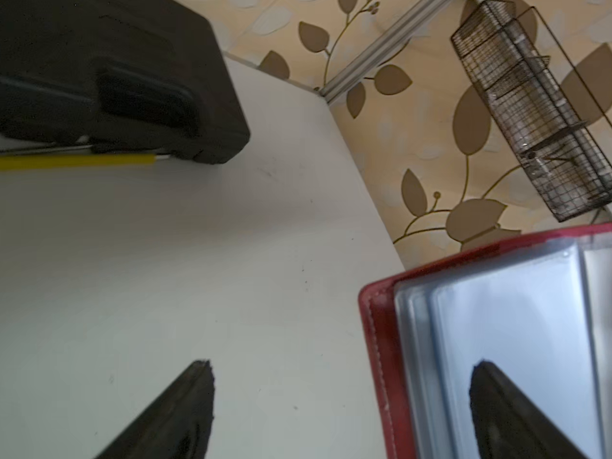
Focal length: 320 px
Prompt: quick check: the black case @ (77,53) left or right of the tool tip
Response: Looks like left.

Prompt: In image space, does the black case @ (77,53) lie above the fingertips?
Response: Yes.

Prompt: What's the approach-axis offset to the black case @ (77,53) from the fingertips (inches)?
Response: About 8 in, forward only.

